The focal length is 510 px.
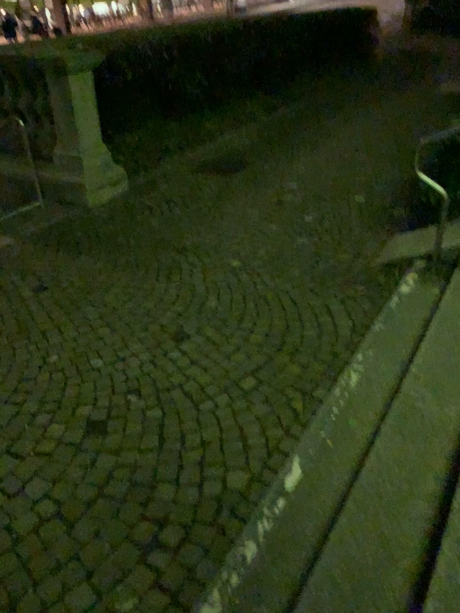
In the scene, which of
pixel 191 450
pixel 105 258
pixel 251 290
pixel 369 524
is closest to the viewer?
pixel 369 524

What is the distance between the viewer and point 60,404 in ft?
8.86

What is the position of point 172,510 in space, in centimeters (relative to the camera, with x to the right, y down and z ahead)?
(-23, 87, 210)

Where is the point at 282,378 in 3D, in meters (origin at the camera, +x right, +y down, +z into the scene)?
(0.30, 0.43, 2.80)

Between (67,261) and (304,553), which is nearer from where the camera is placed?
(304,553)

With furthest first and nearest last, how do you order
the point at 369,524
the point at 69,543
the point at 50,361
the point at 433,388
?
1. the point at 50,361
2. the point at 433,388
3. the point at 69,543
4. the point at 369,524

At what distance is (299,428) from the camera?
2.41 meters

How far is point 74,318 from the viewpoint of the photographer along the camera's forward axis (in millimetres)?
3457

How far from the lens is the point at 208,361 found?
2.98 m

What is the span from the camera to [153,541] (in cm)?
198

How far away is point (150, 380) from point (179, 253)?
1.58 metres

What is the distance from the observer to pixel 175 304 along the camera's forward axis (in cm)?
355

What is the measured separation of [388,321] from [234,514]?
1.62 metres

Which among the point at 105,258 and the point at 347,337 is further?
the point at 105,258

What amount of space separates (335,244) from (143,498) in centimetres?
277

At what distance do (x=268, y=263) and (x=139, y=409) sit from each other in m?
1.79

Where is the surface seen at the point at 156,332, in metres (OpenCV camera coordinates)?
(-0.47, 0.21, 3.26)

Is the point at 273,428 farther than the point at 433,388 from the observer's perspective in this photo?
Yes

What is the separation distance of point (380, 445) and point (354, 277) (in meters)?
1.84

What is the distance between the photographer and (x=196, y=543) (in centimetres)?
195

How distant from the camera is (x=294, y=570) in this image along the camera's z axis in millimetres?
1715

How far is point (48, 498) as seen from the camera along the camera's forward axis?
2189mm

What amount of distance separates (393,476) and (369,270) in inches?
84.2
